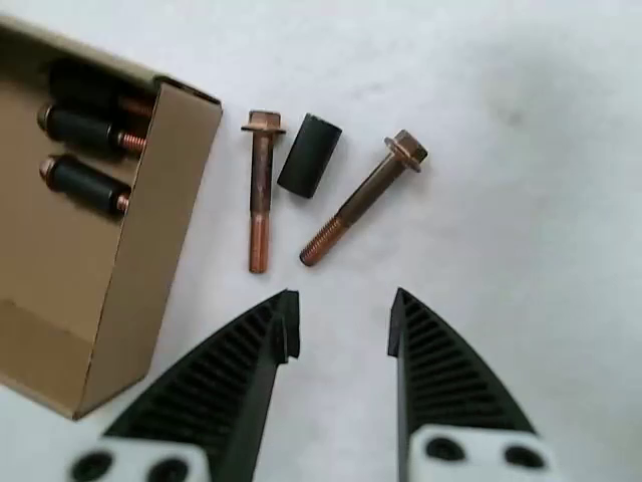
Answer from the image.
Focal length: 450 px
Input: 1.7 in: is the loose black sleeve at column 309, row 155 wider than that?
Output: No
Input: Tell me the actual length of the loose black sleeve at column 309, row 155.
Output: Approximately 1.4 in
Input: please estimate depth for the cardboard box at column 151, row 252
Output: Approximately 8.6 in
